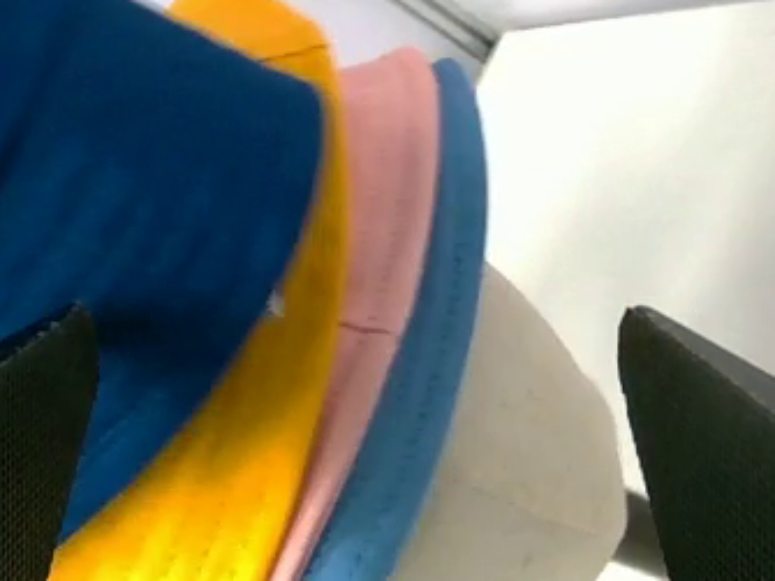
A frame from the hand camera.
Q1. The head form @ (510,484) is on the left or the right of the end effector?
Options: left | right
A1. right

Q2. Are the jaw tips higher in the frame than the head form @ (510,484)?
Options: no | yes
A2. yes

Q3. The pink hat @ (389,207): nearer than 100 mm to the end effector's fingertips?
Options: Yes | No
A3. Yes

